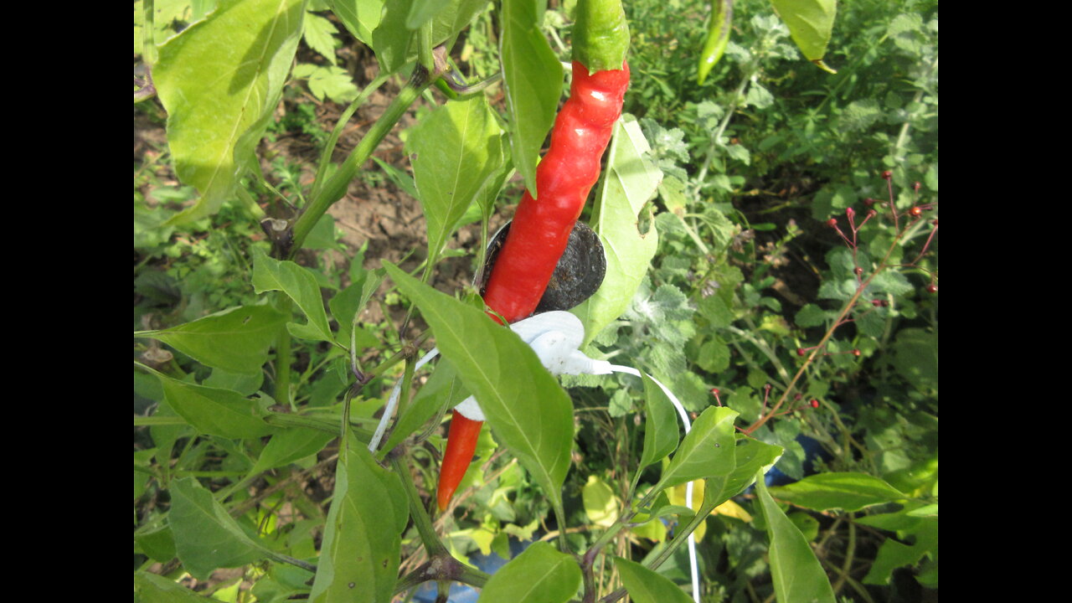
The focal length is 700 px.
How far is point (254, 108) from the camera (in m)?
0.181
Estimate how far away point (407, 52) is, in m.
0.215
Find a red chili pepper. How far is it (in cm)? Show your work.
Pixel: (543, 224)
Endpoints: (440, 507), (608, 69)
Apparent size = √((608 − 440)² + (507 − 69)²) = 469 px
Actual size ≈ 17.2 cm
Depth = focal length × actual size / apparent size = 700 × 17.2 / 469 = 25.7 cm
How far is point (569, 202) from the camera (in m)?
0.255
